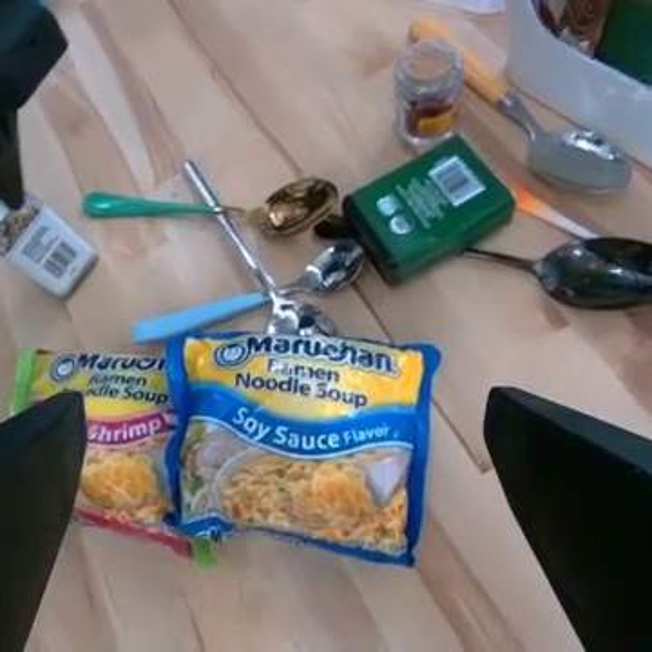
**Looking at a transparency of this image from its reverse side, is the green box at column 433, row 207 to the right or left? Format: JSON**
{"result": "left"}

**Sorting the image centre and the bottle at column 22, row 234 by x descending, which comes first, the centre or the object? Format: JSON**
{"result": "the centre"}

